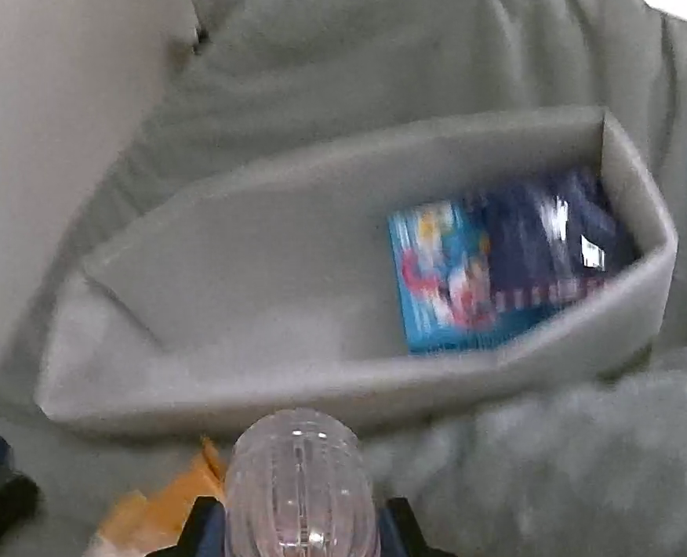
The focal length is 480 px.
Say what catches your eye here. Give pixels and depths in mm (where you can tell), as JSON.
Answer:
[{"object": "clear ribbed plastic bottle", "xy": [300, 533]}, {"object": "light-blue carton", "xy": [434, 283], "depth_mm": 245}, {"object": "grey fabric bin", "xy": [230, 385]}, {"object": "dark-blue packet", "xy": [543, 244], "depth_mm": 218}]

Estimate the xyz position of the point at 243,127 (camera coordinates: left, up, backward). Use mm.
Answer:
(87, 141, -419)

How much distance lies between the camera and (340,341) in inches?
12.17

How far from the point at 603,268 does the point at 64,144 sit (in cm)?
75.0

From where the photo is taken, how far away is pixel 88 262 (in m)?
0.300

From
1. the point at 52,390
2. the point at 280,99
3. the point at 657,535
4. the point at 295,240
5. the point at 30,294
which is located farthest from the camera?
the point at 30,294

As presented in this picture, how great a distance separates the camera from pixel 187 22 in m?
1.049

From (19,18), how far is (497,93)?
74.0 centimetres

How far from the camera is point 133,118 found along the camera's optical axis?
82.4 cm

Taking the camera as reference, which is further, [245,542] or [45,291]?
[45,291]

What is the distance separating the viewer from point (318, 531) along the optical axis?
0.101 metres

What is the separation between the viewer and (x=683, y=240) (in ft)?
0.747

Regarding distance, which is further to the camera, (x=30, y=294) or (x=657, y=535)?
(x=30, y=294)

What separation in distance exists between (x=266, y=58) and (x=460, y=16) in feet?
0.608

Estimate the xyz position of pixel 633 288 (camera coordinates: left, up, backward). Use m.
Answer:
(-0.115, 0.002, -0.167)

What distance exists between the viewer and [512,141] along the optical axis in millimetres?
250

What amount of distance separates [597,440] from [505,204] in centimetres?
14.8

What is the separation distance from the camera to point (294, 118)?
415 mm
